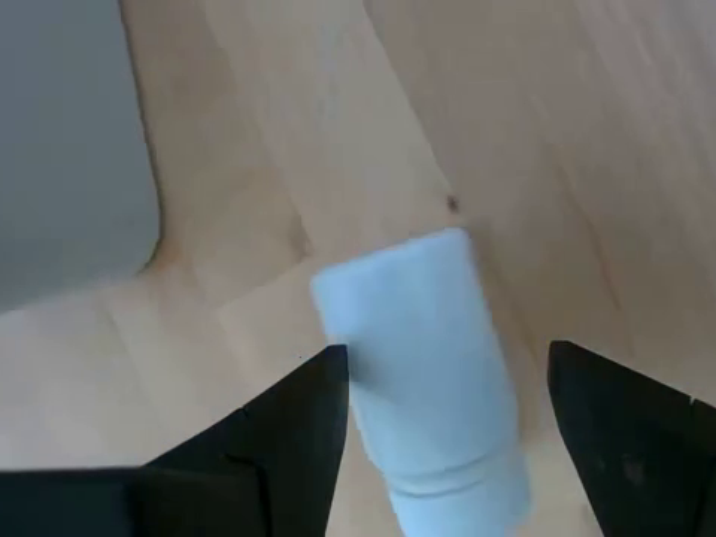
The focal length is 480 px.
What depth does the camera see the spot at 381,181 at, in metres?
0.143 metres.

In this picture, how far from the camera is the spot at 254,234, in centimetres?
16.4 centimetres.

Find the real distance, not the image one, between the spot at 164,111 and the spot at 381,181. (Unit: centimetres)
8.4 centimetres.

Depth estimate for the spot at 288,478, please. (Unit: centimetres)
6.8 centimetres.

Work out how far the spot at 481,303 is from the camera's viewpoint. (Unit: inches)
4.9 inches.

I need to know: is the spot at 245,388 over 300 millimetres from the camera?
No.

